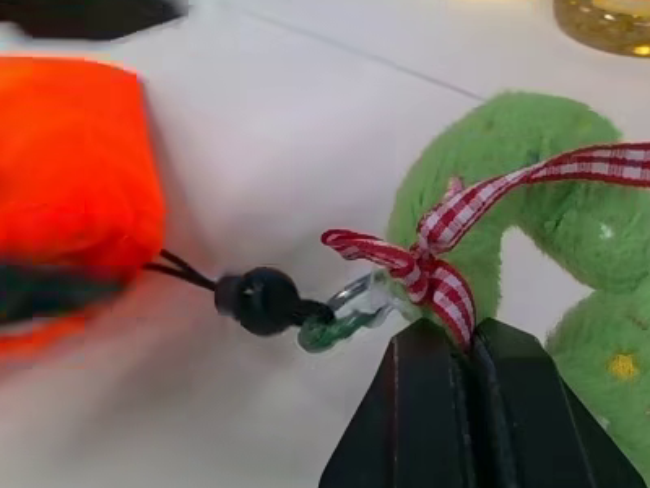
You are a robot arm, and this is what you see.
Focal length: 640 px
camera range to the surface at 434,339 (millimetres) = 86
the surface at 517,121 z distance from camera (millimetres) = 104
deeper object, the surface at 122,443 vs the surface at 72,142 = surface at 72,142
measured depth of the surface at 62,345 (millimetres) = 232
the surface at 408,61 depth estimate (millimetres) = 379
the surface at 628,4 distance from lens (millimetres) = 349
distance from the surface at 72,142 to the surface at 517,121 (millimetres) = 201
